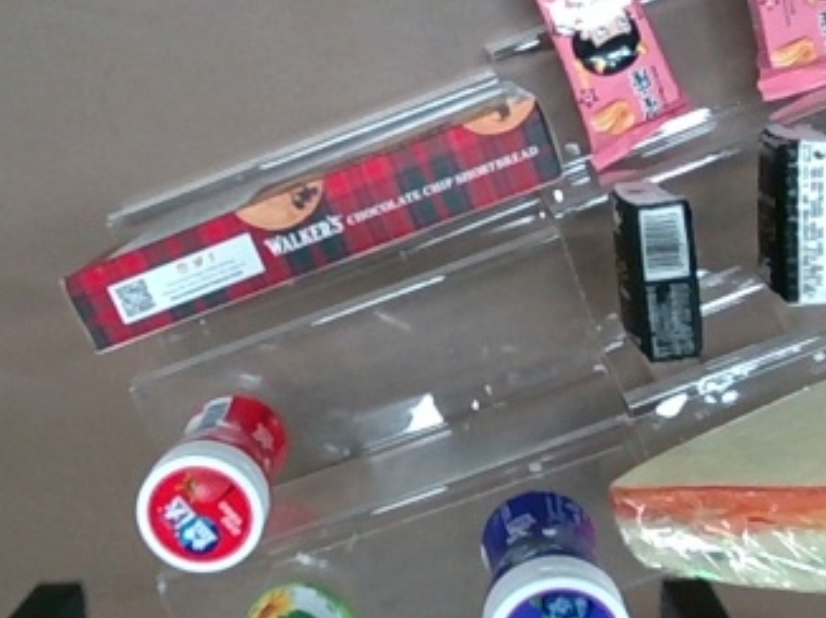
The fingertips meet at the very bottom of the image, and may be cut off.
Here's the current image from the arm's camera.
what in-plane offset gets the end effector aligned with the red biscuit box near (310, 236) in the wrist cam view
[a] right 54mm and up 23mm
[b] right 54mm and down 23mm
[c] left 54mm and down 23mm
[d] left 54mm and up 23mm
d
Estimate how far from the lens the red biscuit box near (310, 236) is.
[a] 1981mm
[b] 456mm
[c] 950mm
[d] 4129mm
b
